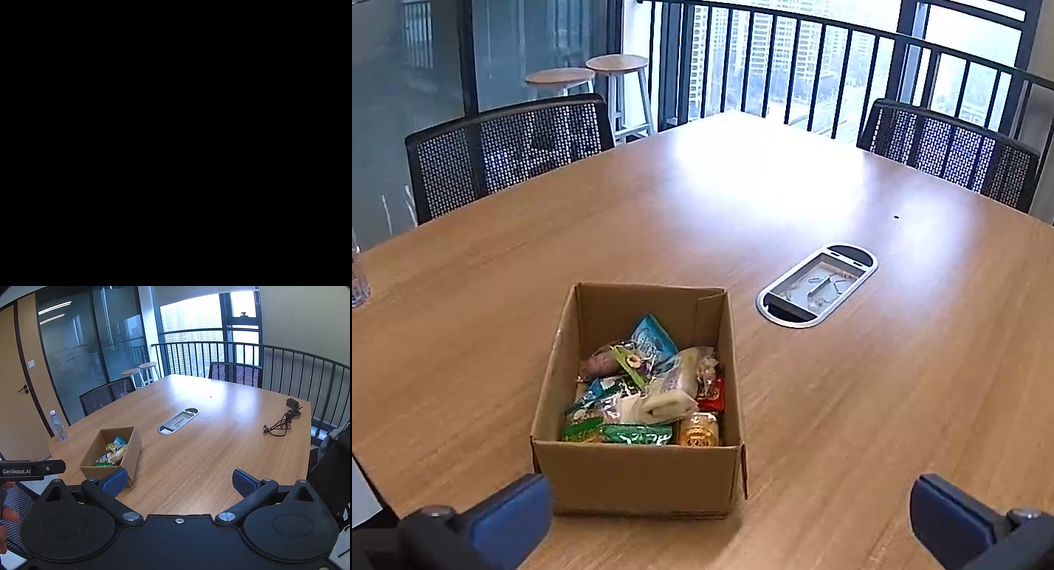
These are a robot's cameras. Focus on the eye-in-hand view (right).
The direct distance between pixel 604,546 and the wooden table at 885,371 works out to 364 mm.
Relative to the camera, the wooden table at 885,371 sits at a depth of 592 mm.
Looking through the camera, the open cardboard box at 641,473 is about 376 mm away.
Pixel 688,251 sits 785 mm from the camera.
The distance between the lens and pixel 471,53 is 1970 mm.
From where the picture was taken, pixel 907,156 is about 1277 mm away.
